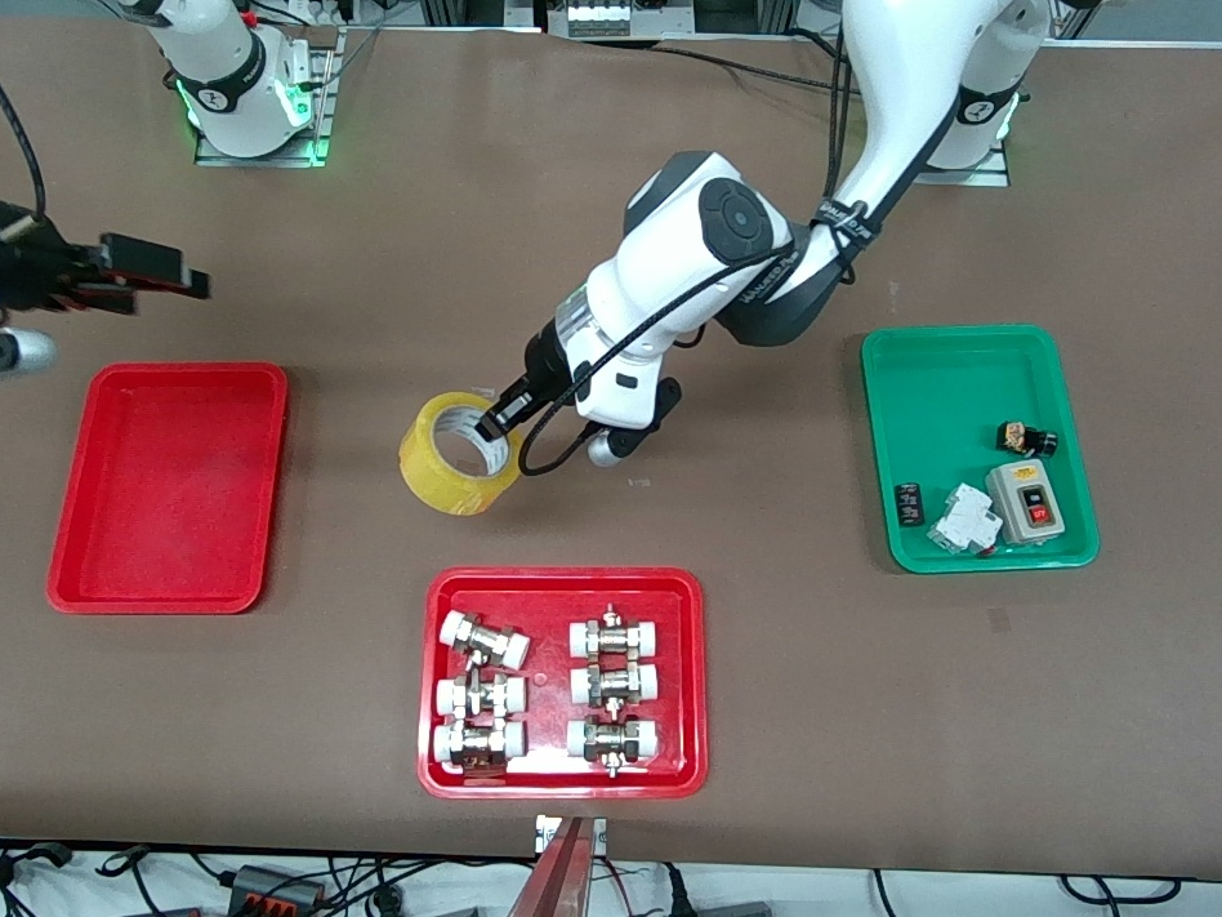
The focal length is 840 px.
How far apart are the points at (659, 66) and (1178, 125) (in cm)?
80.2
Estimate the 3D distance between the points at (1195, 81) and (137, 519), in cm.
168.5
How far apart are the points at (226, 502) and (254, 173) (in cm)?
51.5
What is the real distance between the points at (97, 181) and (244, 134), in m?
0.24
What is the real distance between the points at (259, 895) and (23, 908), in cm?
27.9
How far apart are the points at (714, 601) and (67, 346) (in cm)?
95.4
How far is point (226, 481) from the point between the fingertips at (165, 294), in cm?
43.3
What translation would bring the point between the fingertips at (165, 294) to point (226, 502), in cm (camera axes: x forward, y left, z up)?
37.2, 10.9, -20.0
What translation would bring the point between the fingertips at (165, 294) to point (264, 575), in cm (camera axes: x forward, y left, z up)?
33.0, 4.3, -28.9
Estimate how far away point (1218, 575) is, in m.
1.06
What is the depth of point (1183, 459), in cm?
111.6
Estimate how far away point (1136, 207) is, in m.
1.24
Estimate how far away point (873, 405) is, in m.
1.12
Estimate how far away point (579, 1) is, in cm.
218.8
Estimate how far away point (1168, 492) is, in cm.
109.9
